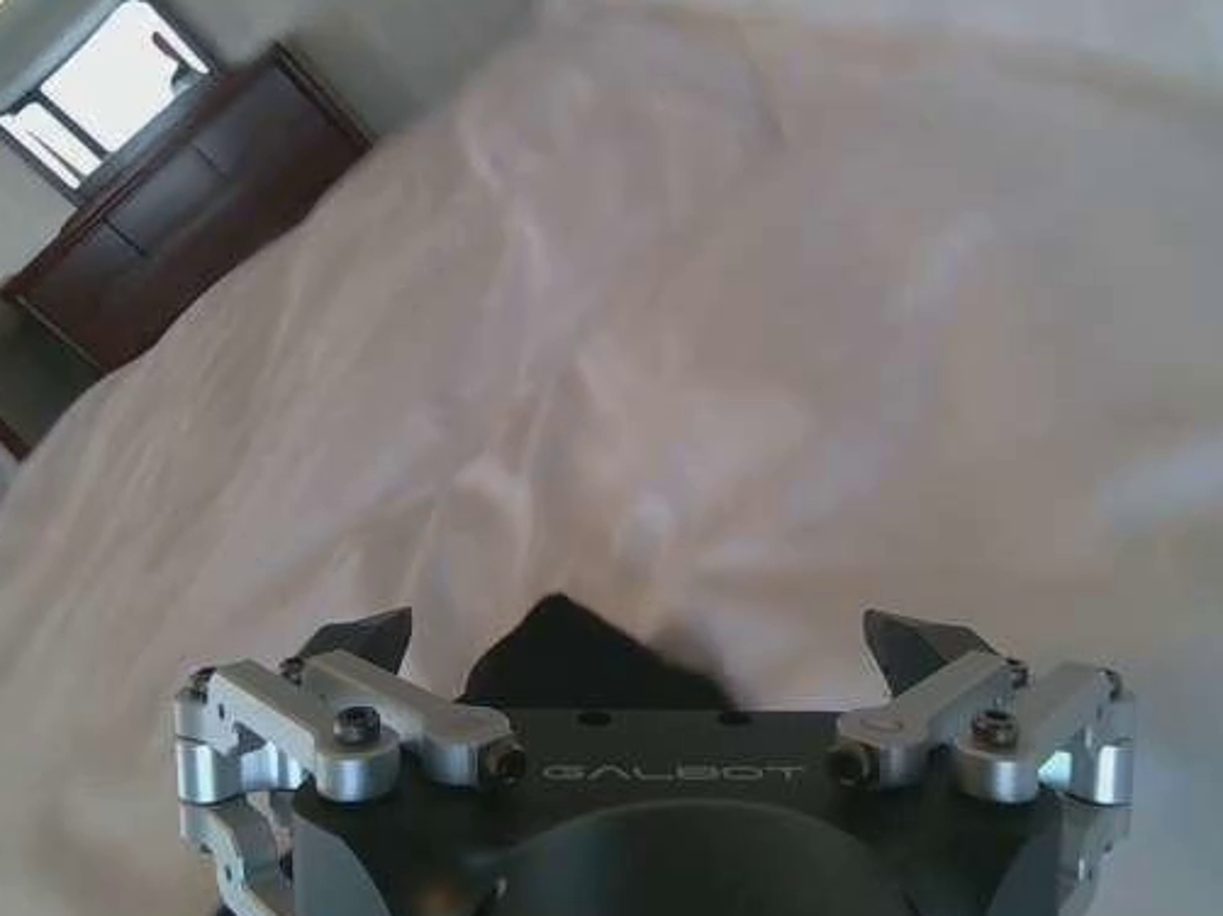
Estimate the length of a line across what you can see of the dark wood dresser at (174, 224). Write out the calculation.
Physical span ≈ 114.9 cm
Endpoints: (62, 337), (317, 82)
Span in pixels = √((317 − 62)² + (337 − 82)²) = 361 px
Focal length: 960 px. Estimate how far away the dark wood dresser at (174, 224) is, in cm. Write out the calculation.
Depth = focal length × physical span ÷ span in pixels = 960 × 114.9 ÷ 361 = 305.6 cm
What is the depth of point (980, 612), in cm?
24.3
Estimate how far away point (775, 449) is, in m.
0.34
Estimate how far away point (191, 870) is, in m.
0.39
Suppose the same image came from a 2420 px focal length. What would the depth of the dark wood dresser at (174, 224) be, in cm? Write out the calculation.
Depth = focal length × physical span ÷ span in pixels = 2420 × 114.9 ÷ 361 = 770.2 cm
